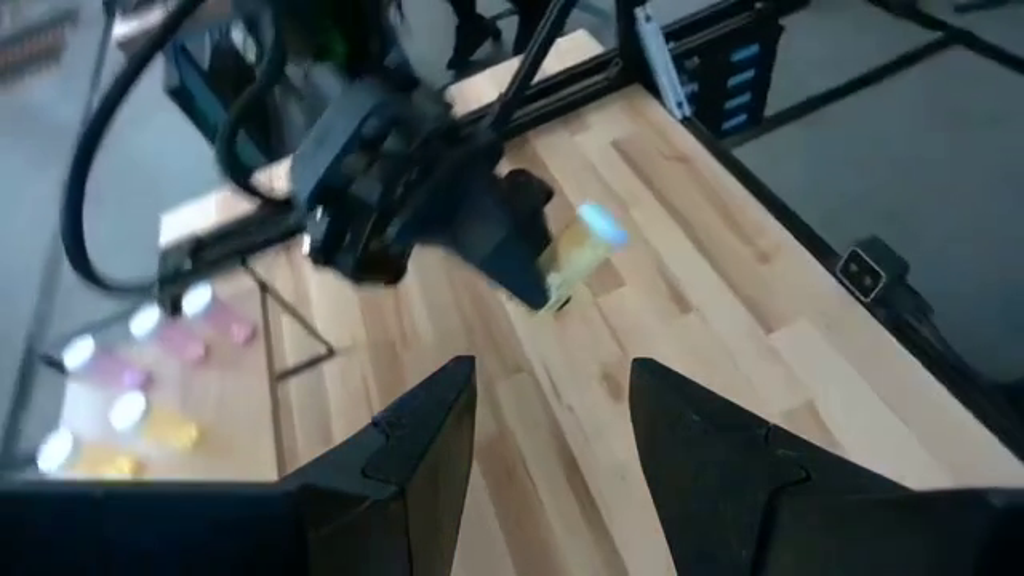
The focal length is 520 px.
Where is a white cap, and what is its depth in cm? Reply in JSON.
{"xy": [80, 351], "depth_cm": 41.0}
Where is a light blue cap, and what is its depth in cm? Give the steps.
Position in the image: (605, 229)
Opposite edges: (583, 205), (623, 245)
Size in pixels = sqrt((623 - 583)^2 + (245 - 205)^2) = 57 px
Physical size: about 2.7 cm
Distance = focal length * physical size / size in pixels = 520 * 2.7 / 57 = 24.6 cm
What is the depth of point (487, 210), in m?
0.246
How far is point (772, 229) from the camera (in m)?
0.569
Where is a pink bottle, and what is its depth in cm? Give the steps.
Position in the image: (154, 328)
Opposite edges: (135, 315), (201, 360)
Size in pixels = sqrt((201 - 135)^2 + (360 - 315)^2) = 80 px
Physical size: about 6.5 cm
Distance = focal length * physical size / size in pixels = 520 * 6.5 / 80 = 42.2 cm
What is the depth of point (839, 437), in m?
0.447
